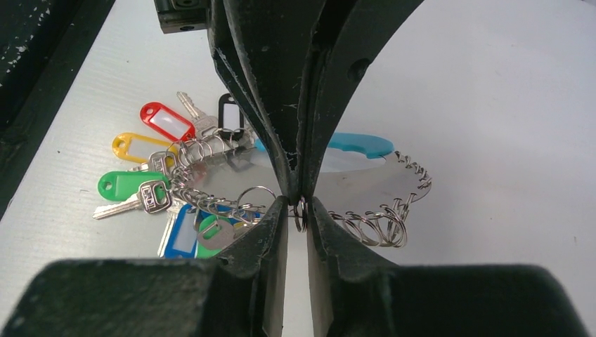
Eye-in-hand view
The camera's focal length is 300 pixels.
**Would a leftward move of the gripper carry it away from the yellow-tagged key?**
No.

**Should the gripper move right or left so that it ends up closer to the green tag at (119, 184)?**
Left.

**Does moving the gripper forward 2 centimetres result in the fingertips passing the green tag?**
No.

